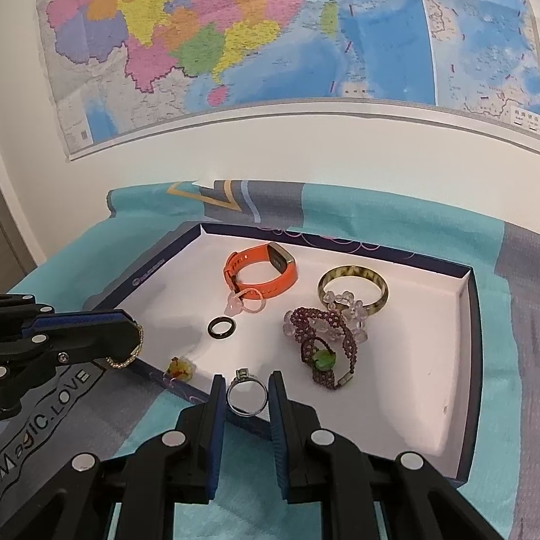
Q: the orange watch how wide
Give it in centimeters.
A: 6.3 centimetres
